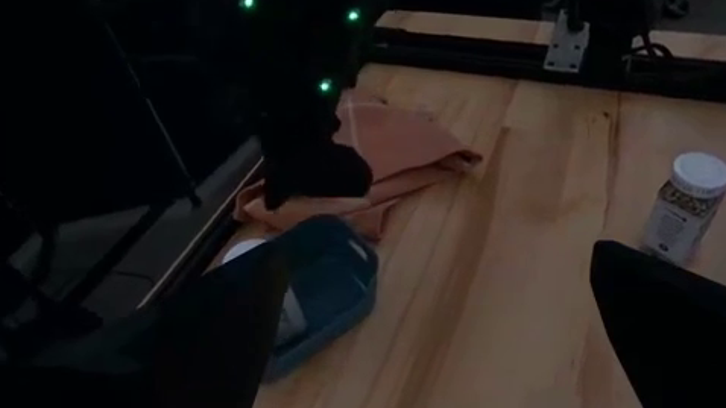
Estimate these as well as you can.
Q: Depth-wise, how much farther is the point at (299,304) than the point at (577,364) (centimeters)? Reply in plain English.
A: My estimate is 7.3 centimeters.
Q: Judging by depth only, is the point at (357,147) nearer to the viewer than the point at (347,37)? (yes/no)
A: no
Q: From where the camera stands, is the point at (442,196) or the point at (374,270) closer? Reply in plain English.
A: The point at (374,270), by the look of it.
Q: For the log: distance between the point at (347,37) and the point at (577,364) (centimeters)? Reply in plain English.
A: approx 32.9 centimeters
Q: The point at (418,140) is how far from the camera (centimeters)? Reply in plain English.
A: Close to 59.1 centimeters.
Q: Distance, the point at (418,140) to the point at (357,147) (centimeters)? Reply in plain English.
A: Best guess: 8.1 centimeters.
